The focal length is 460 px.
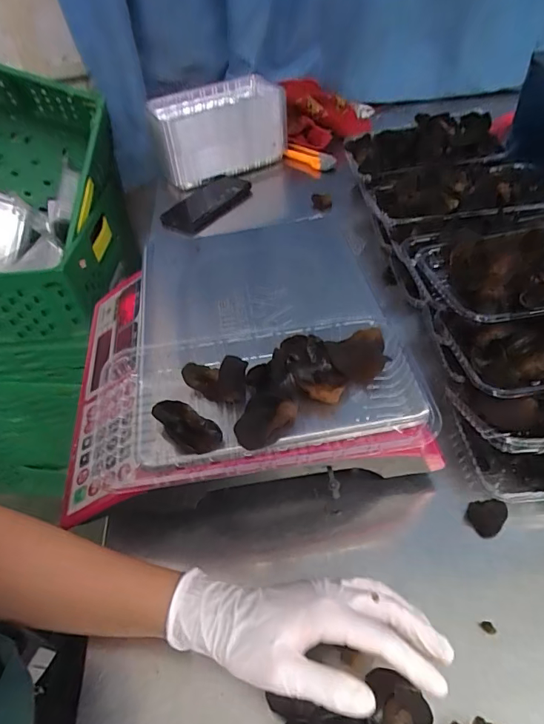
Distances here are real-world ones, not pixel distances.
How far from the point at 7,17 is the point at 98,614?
4.384 ft

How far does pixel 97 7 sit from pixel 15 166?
1.289 ft

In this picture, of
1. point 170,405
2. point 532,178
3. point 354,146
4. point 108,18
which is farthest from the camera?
point 108,18

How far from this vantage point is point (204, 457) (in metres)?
0.331

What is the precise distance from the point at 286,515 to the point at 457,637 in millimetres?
158

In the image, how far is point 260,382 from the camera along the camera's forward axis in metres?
0.365

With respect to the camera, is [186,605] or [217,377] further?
[217,377]

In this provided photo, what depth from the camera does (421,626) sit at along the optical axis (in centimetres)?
29.1

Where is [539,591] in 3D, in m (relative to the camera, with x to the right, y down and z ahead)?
(0.205, 0.177, 0.350)

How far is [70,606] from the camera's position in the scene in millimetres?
307

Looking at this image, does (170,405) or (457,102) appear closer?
(170,405)

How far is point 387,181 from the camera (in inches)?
27.50

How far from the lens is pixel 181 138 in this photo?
88.0 cm

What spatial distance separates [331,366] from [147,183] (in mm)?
919

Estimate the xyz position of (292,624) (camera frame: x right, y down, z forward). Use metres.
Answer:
(0.012, 0.163, 0.276)

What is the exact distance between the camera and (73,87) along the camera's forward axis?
945 millimetres

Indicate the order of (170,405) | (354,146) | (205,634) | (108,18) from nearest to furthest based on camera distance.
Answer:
(205,634), (170,405), (354,146), (108,18)

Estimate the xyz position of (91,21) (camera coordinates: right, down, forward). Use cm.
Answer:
(-40.0, -75.0, 104.5)

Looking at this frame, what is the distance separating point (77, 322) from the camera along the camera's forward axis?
3.034ft

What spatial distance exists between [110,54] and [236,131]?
404mm

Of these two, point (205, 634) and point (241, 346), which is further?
point (241, 346)

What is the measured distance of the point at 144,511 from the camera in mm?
382

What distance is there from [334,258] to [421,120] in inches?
17.36
